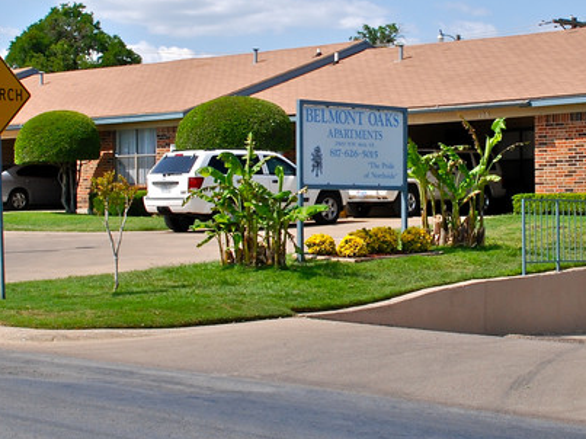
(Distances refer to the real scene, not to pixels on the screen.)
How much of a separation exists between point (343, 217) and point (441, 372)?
16.1m

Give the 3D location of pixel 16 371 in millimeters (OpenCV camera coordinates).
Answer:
(-2486, 1369, 11701)

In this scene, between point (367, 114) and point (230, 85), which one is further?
point (230, 85)

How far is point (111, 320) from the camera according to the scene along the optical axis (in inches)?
578

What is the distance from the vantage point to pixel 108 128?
38565 mm

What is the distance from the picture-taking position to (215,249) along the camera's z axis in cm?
2310

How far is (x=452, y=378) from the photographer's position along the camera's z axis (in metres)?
11.8

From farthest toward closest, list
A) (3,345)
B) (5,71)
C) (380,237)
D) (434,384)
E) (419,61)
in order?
(419,61), (380,237), (5,71), (3,345), (434,384)

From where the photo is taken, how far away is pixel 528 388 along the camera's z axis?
11225 mm

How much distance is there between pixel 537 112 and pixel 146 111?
43.6 ft

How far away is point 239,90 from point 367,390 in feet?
85.8

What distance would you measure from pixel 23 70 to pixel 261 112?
80.2 ft

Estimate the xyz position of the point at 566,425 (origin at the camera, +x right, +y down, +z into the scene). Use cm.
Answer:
(211, 159, 974)

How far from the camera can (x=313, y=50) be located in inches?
1685

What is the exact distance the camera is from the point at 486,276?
1802cm

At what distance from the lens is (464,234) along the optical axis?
20.6m

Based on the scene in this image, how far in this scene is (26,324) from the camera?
1447cm

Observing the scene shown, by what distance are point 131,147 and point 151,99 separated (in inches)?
75.8

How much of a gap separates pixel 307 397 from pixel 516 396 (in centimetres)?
183

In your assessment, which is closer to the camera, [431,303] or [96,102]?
[431,303]

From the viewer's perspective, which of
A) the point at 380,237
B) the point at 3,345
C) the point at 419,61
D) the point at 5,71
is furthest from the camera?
the point at 419,61

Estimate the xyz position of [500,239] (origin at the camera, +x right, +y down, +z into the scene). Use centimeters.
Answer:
(362, 34, 2196)
